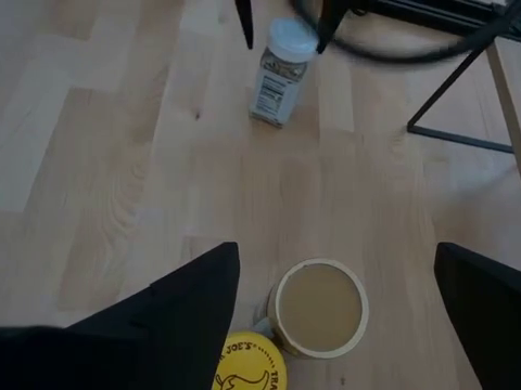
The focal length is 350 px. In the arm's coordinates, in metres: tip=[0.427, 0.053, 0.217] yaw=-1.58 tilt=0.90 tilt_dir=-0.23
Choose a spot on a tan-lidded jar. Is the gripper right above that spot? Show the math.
Tan-lidded jar: at (322, 309)
Spot straight below the gripper: (272, 318)
Error right in the image ≈ 0.030 m
Error up in the image ≈ 0.007 m
Image right, in the arm's axes = (cos(yaw), sin(yaw)) = (cos(-1.58), sin(-1.58)) = (-0.009, -1.000)
Image up, in the arm's axes = (-sin(yaw), cos(yaw)) = (1.000, -0.009)
Move = error right × image right + error up × image up = 0.030 × (-0.009, -1.000) + 0.007 × (1.000, -0.009) = (0.007, -0.030) m
Target = tip + move = (0.427, 0.053) + (0.007, -0.030) = (0.434, 0.023) m
Length of the move = √(0.007² + (-0.030)²) = 0.031 m
Lined up (within 0.02 m)? 0.031 ≥ 0.02, so no
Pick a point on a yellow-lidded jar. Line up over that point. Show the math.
Yellow-lidded jar: at (249, 363)
Spot straight below the gripper: (272, 318)
Error right in the image ≈ -0.012 m
Error up in the image ≈ -0.023 m
Image right, in the arm's axes = (cos(yaw), sin(yaw)) = (cos(-1.58), sin(-1.58)) = (-0.009, -1.000)
Image up, in the arm's axes = (-sin(yaw), cos(yaw)) = (1.000, -0.009)
Move = error right × image right + error up × image up = -0.012 × (-0.009, -1.000) + (-0.023) × (1.000, -0.009) = (-0.023, 0.012) m
Target = tip + move = (0.427, 0.053) + (-0.023, 0.012) = (0.404, 0.065) m
Length of the move = √((-0.023)² + 0.012²) = 0.026 m
Lined up before moving (within 0.02 m)? 0.026 ≥ 0.02, so no
